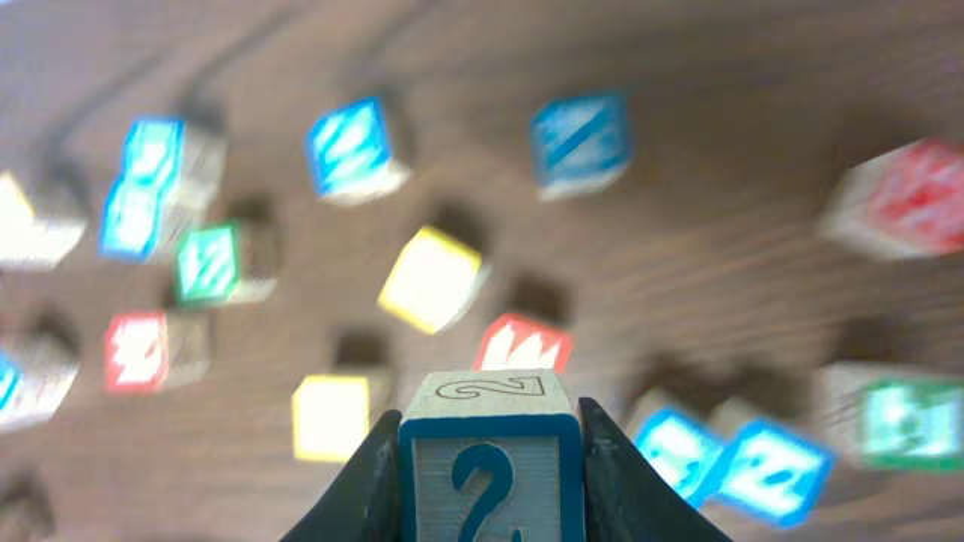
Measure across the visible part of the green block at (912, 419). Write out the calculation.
True size ≈ 3.0 cm
Edges: (912, 381), (912, 468)
Apparent size = 468 − 381 = 87 px
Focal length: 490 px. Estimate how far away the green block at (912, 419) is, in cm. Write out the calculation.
Distance = focal length × true size ÷ apparent size = 490 × 3.0 ÷ 87 = 16.9 cm
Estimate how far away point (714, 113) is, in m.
0.211
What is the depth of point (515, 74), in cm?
22.8
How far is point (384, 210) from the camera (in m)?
0.238
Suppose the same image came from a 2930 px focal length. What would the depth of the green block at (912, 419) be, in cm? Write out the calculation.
Distance = focal length × true size ÷ apparent size = 2930 × 3.0 ÷ 87 = 101.0 cm
